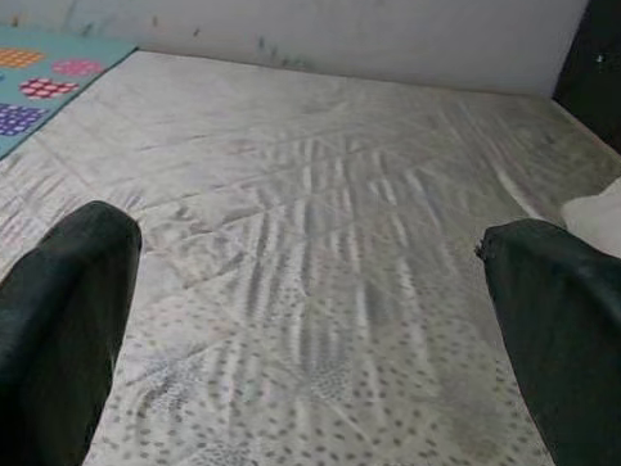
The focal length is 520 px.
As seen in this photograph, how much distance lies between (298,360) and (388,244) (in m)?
0.28

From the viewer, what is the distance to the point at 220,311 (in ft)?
2.01

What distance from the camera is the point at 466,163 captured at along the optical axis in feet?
3.51

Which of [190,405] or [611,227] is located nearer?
[190,405]

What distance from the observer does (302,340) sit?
59.4 cm

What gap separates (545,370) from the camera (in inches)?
3.43

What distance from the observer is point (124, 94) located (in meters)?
1.15

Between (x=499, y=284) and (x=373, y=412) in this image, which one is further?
(x=373, y=412)

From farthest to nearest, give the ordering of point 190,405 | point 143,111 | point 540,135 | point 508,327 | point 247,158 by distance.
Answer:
point 540,135, point 143,111, point 247,158, point 190,405, point 508,327

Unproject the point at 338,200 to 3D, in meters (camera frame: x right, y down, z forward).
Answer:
(0.046, -0.053, 0.870)

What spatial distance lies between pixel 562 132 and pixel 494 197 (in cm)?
46.2

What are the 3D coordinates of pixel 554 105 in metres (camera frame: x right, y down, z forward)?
(0.661, -0.346, 1.465)

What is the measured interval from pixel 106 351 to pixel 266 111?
113.1 cm

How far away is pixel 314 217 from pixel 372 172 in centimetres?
21.2

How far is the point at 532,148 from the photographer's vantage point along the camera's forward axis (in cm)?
119.5

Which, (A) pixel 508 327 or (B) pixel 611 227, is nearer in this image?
(A) pixel 508 327

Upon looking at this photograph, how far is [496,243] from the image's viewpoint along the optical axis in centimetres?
10.4

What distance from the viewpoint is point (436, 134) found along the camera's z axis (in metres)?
1.19

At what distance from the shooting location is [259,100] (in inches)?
48.19

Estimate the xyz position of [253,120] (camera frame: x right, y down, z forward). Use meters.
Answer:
(-0.122, -0.243, 1.119)

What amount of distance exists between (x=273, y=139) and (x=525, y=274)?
3.212 feet

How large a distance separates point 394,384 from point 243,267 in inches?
9.50

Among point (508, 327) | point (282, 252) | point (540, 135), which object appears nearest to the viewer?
point (508, 327)
